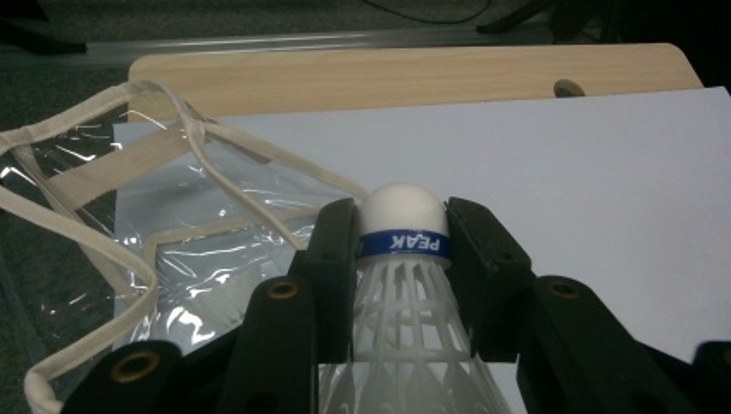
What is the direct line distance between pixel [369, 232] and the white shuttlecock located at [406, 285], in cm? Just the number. 1.8
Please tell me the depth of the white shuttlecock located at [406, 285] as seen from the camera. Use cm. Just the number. 8.5
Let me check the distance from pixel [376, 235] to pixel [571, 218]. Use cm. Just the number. 39.5
